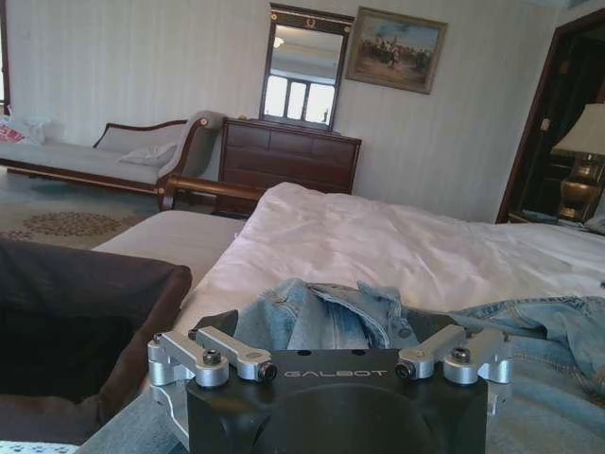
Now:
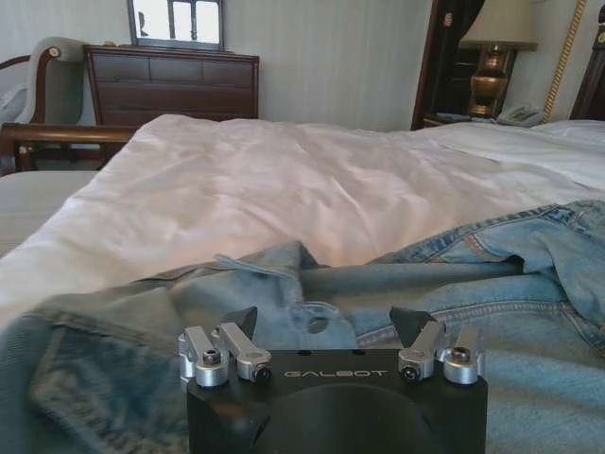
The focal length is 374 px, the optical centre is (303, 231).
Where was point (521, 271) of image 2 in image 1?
[545, 338]
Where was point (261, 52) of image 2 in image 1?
[363, 136]
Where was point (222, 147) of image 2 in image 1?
[331, 216]
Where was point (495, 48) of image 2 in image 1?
[589, 158]
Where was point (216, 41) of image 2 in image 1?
[327, 122]
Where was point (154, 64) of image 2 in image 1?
[274, 137]
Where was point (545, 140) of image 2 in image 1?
out of view
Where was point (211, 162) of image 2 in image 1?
[325, 227]
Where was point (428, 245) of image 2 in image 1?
[481, 309]
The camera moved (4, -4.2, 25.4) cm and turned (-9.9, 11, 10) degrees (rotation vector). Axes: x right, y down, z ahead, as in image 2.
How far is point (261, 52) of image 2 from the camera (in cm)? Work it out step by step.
Match in image 1: (363, 136)
Lens distortion: small
With the camera's turn undone = (363, 136) rotated by (9.9, -11, -10) degrees = (268, 61)
Parallax in y = 61 - 52 = 9 px, too small to triangulate
Depth ≈ 312.6 cm
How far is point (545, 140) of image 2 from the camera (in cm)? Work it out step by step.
Match in image 1: out of view, so can't triangulate
Depth ≈ 114.1 cm
